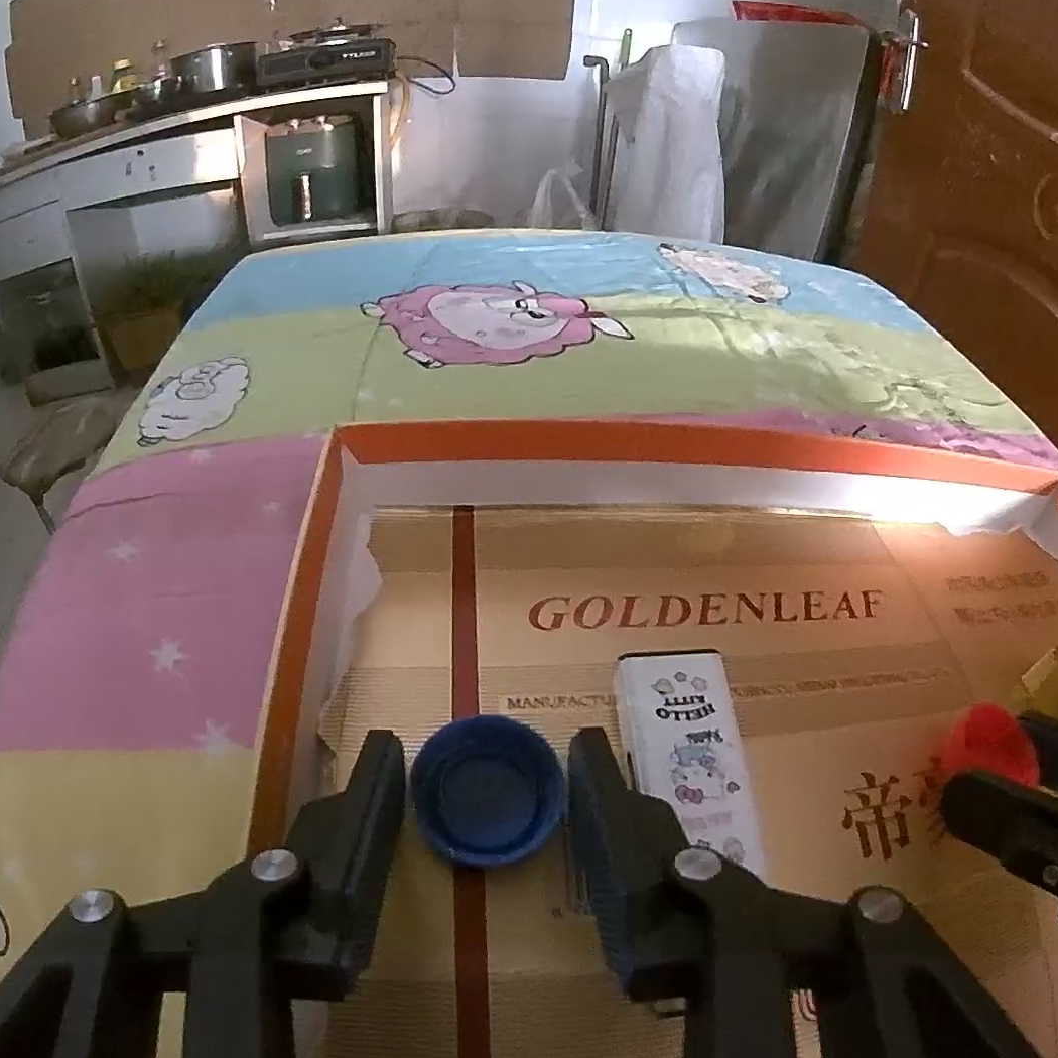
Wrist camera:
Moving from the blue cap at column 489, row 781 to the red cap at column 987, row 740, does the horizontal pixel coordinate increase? yes
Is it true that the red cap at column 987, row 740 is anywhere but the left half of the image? yes
